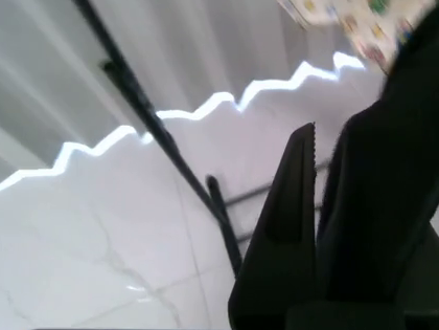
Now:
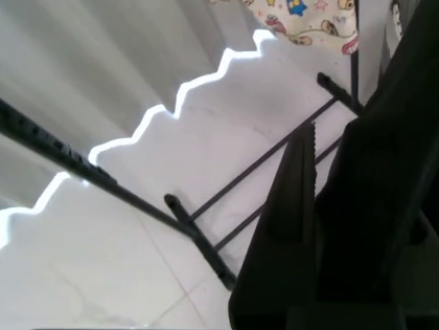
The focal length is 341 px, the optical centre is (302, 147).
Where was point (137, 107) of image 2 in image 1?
[209, 89]
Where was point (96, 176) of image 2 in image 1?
[165, 138]
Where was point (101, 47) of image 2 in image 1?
[199, 29]
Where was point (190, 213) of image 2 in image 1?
[225, 199]
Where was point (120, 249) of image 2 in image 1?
[154, 212]
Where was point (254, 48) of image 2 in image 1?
[331, 69]
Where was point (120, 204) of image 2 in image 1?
[167, 171]
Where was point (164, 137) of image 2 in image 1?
[224, 124]
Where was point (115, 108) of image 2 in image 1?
[191, 84]
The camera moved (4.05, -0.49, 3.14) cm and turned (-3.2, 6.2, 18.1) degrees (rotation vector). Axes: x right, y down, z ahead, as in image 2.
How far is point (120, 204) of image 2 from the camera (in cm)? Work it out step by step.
Same point in image 1: (167, 171)
Lens distortion: small
Without the rotation = (167, 171) rotated by (3.2, -6.2, -18.1) degrees = (136, 201)
Shift in x = 136 - 120 = 16 px
Pixels from centre = 136 - 302 = -166 px
Depth = (focal length × move right - pixels from centre × move ahead) / shift = (341 × 4.05 - (-166) × 3.14) / 16 = (1381.05 - (-521.24)) / 16 = 1902.29 / 16 = 118.9 cm
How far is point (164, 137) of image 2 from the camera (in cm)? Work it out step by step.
Same point in image 1: (224, 124)
Lens distortion: small
Without the rotation = (224, 124) rotated by (3.2, -6.2, -18.1) degrees = (178, 136)
Shift in x = 178 - 164 = 14 px
Pixels from centre = 178 - 302 = -124 px
Depth = (focal length × move right - pixels from centre × move ahead) / shift = (341 × 4.05 - (-124) × 3.14) / 14 = (1381.05 - (-389.36)) / 14 = 1770.41 / 14 = 126.5 cm
